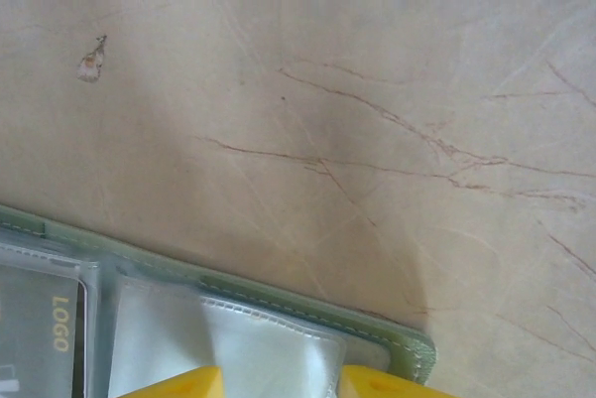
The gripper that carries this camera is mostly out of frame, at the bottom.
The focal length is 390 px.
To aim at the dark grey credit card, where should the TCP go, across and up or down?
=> 0.066 meters to the left, 0.006 meters up
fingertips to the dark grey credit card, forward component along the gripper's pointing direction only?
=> About 0.008 meters
